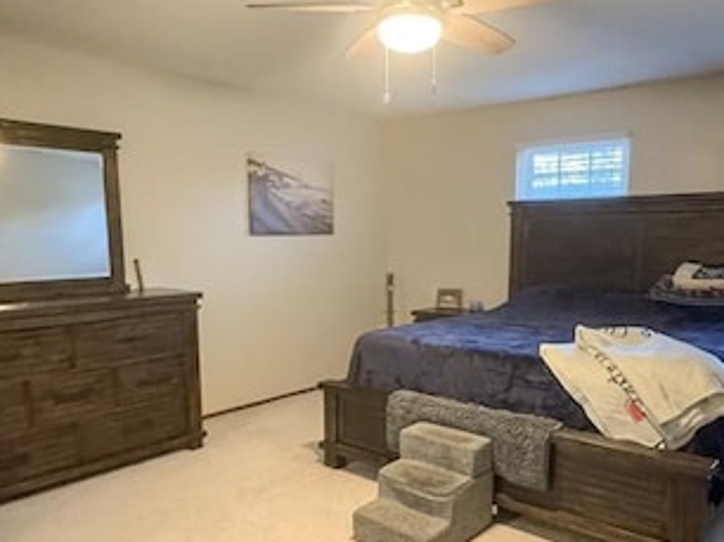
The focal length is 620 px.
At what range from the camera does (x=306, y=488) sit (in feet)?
10.5

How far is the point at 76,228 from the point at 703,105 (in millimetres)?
4130

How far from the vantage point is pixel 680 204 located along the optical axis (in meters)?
4.27

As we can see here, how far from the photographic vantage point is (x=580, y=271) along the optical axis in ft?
15.4

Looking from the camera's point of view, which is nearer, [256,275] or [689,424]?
[689,424]

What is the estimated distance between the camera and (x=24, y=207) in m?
3.54

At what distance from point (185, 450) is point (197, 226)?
1583 millimetres

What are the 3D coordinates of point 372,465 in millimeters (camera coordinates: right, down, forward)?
(61, 1129, 3458)

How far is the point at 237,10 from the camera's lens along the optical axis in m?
3.09

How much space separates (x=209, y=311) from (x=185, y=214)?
71 centimetres

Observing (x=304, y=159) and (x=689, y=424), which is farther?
(x=304, y=159)

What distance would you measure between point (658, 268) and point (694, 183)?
62 centimetres

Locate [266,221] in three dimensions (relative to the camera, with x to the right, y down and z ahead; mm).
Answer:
(-748, -354, 4908)

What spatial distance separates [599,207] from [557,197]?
1.53 feet

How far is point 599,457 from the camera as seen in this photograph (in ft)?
8.17

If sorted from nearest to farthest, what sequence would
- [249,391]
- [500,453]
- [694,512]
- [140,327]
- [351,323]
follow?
1. [694,512]
2. [500,453]
3. [140,327]
4. [249,391]
5. [351,323]

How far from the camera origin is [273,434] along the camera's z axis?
412cm

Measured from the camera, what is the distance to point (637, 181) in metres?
4.59

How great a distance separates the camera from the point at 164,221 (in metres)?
4.25

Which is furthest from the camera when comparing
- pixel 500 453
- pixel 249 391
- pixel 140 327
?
pixel 249 391

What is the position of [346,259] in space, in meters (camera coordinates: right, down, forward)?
(-0.14, -0.07, 5.63)

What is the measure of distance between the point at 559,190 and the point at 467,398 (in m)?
2.63

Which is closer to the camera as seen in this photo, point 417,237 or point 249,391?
point 249,391
